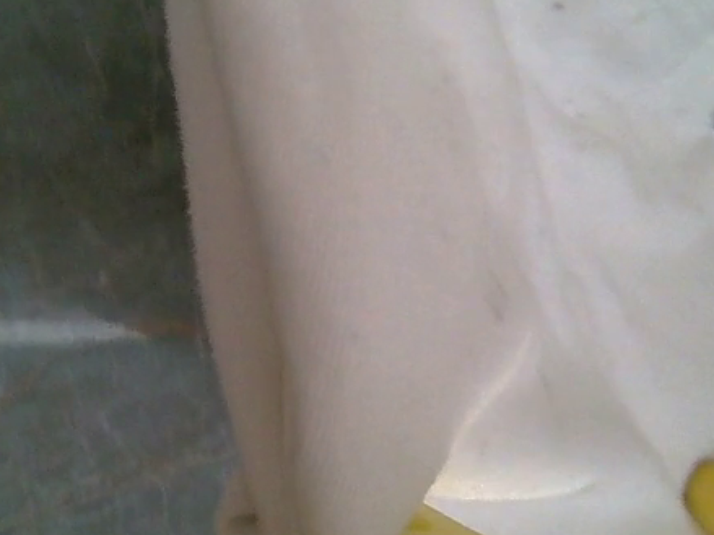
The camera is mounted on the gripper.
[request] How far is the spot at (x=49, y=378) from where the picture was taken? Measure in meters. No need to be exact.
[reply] 0.14 meters
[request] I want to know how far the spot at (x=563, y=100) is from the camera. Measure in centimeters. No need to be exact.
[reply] 20 centimeters
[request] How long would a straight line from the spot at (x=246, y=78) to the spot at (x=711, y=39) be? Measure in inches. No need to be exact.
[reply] 8 inches
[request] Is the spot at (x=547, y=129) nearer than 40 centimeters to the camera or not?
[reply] Yep
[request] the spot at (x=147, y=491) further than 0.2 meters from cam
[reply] Nope
